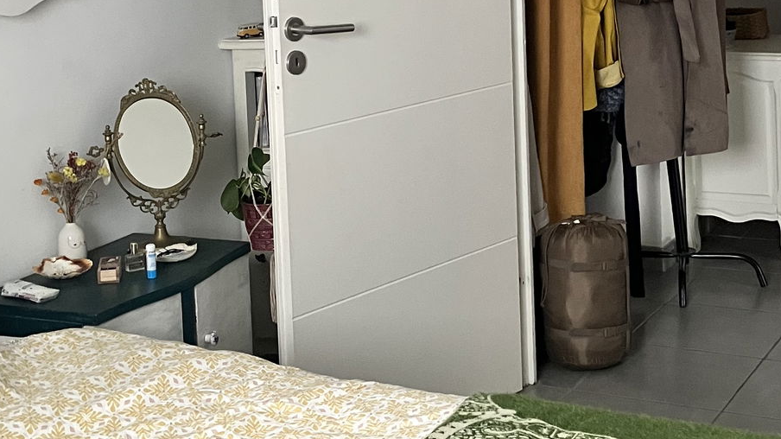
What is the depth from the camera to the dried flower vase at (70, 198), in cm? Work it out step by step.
Edges: (94, 146), (60, 258)
Physical size across the line of sight ≈ 24.8 cm
Size in pixels = √((94 - 60)² + (258 - 146)²) = 117 px
Focal length ≈ 1490 px
Depth = focal length · physical size / size in pixels = 1490 · 24.8 / 117 = 315.8 cm
